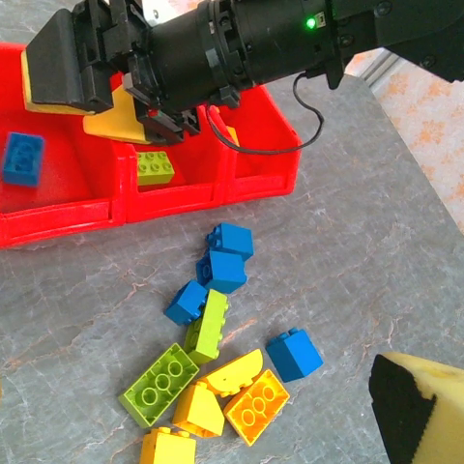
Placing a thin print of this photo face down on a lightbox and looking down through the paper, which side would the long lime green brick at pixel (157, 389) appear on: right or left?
right
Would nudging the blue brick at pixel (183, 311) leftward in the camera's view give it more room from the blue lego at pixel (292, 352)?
yes
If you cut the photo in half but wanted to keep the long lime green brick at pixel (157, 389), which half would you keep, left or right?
left
